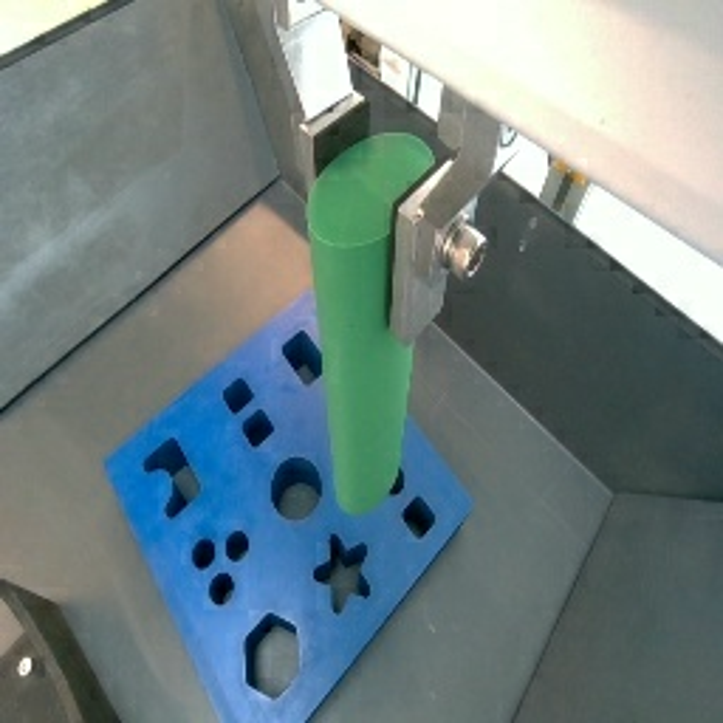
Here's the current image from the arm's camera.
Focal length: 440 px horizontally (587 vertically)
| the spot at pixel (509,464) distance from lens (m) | 0.447 |
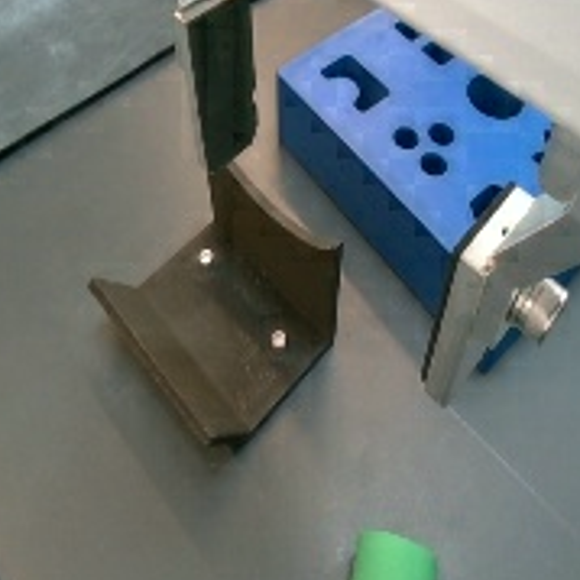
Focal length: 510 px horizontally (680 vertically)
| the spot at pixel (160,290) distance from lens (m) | 0.358 |
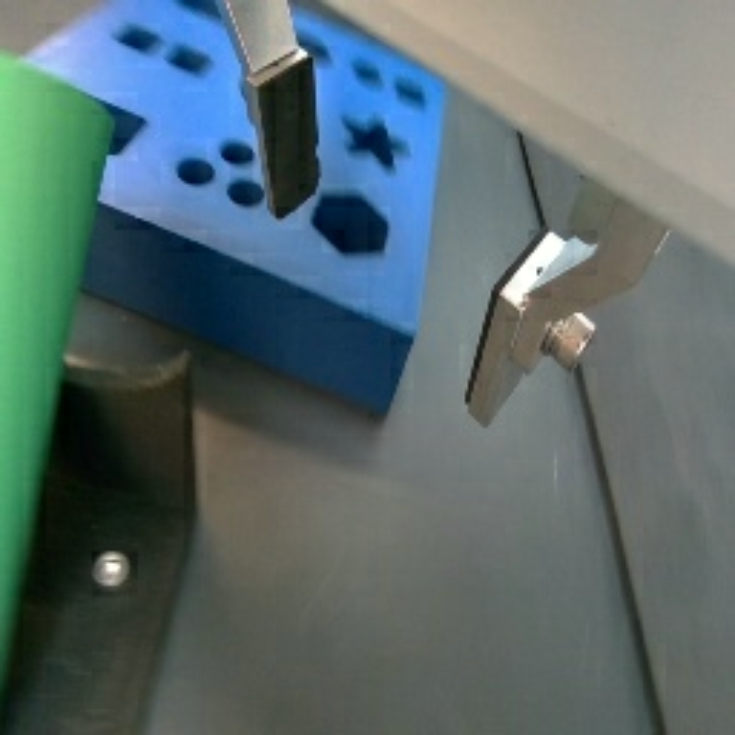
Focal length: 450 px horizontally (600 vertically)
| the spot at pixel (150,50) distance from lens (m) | 0.288 |
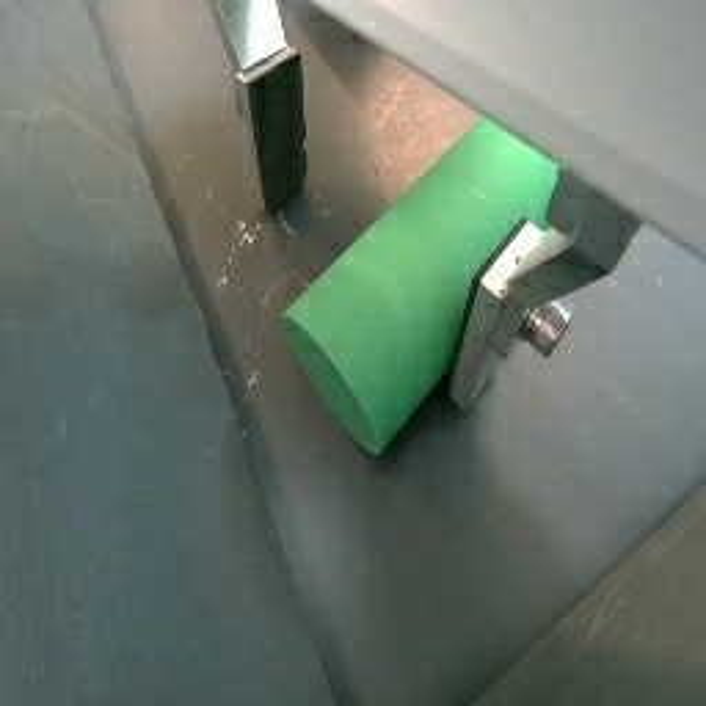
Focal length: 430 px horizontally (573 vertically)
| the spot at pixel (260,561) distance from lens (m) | 0.106 |
